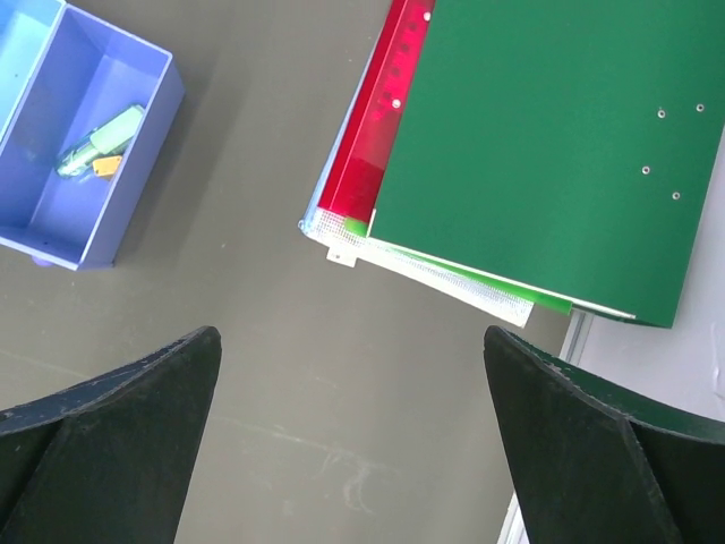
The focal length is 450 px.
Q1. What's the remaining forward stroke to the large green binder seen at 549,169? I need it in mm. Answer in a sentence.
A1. Along where the gripper points, the separation between its tips and the large green binder seen at 549,169 is 245 mm.

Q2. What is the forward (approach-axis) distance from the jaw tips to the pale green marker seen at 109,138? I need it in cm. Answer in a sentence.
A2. The axial distance from the jaws to the pale green marker seen at 109,138 is 23.2 cm.

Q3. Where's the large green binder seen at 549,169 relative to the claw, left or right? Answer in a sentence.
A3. To center on the large green binder seen at 549,169, the arm must translate right.

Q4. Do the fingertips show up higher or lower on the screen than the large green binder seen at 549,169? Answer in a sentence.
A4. The fingertips are lower in the photo.

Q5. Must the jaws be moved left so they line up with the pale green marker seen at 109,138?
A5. Yes.

